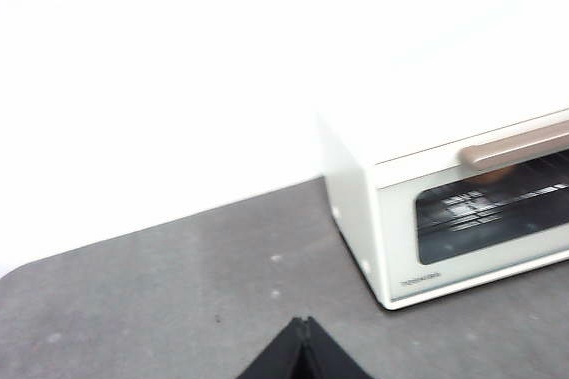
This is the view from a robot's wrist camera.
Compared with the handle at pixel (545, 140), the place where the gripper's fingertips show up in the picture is lower.
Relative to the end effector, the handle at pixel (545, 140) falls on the right.
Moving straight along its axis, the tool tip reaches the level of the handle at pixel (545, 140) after 27.2 cm.
